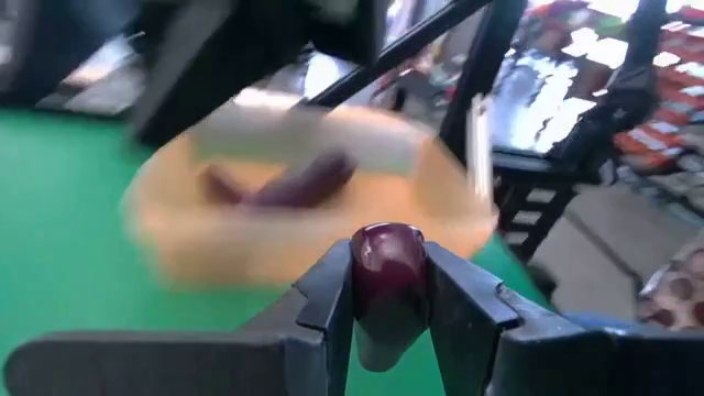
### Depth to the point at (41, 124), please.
I'd say 361 mm.

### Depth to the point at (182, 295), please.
I'd say 240 mm.

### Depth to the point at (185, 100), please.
I'd say 139 mm.

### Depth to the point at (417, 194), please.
I'd say 399 mm.

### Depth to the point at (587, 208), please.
I'd say 2081 mm.

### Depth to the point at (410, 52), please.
I'd say 384 mm.

